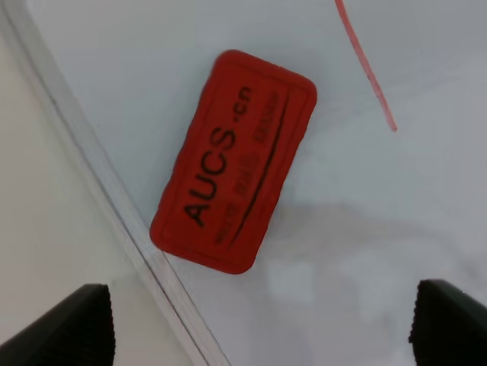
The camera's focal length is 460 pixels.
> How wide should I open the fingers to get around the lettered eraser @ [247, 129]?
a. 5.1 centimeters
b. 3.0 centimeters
a
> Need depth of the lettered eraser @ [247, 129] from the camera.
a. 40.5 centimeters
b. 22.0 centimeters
b
